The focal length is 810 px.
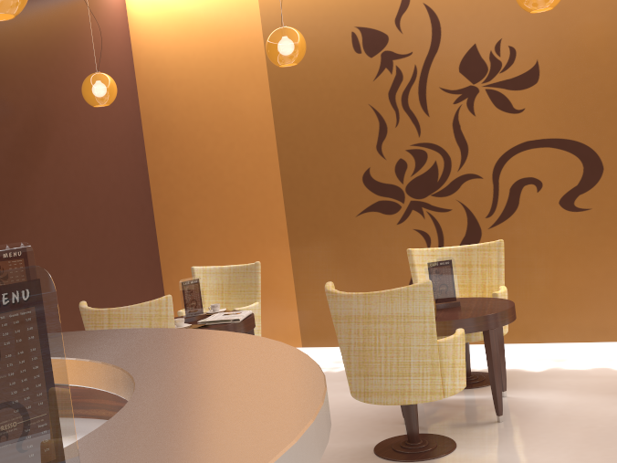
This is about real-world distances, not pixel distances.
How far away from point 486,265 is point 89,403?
3.97 metres

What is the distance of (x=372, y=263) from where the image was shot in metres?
7.26

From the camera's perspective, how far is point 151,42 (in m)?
8.04

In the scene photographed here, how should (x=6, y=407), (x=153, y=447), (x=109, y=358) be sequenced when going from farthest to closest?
(x=109, y=358)
(x=153, y=447)
(x=6, y=407)

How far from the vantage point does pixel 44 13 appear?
7.03 m

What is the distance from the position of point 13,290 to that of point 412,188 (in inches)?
233

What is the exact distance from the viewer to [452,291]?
5447 mm

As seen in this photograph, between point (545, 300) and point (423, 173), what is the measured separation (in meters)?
1.43

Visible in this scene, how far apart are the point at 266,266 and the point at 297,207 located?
656mm

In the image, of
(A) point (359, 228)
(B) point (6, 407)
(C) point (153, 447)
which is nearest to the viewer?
(B) point (6, 407)

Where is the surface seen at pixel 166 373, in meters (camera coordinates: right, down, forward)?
(-0.41, 0.41, 2.34)

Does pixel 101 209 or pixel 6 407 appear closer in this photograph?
pixel 6 407

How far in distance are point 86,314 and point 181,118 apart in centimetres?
324

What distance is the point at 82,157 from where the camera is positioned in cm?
733

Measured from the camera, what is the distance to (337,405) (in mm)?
5895

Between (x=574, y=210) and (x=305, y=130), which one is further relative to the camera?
(x=305, y=130)

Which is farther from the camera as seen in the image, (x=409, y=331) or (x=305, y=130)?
(x=305, y=130)

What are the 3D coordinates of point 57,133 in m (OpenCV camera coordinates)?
(-2.22, -0.87, 7.05)

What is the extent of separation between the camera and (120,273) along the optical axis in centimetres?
769

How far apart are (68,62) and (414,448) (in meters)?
4.72

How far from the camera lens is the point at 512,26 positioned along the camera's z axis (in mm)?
6541

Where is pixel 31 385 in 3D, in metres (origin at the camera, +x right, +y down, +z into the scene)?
(-0.46, 0.26, 1.32)

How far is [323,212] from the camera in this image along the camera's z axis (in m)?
7.42
